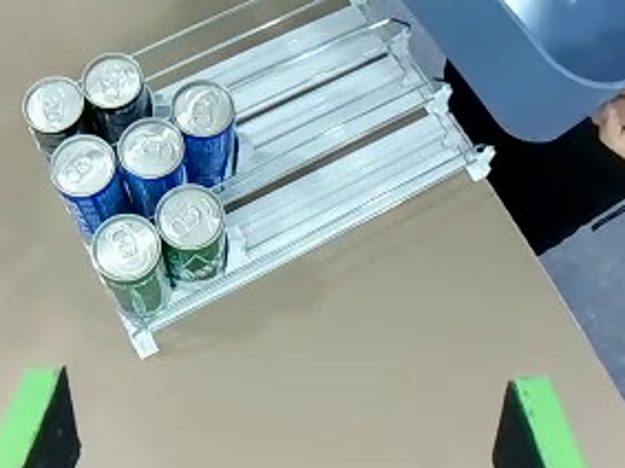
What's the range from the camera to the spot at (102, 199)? About 60.0 cm from the camera.
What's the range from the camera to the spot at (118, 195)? About 61.7 cm from the camera.
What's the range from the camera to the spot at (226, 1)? About 81.2 cm from the camera.
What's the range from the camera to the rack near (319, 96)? About 78.1 cm from the camera.
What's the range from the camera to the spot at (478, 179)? About 77.0 cm from the camera.
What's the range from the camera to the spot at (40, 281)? About 70.1 cm from the camera.
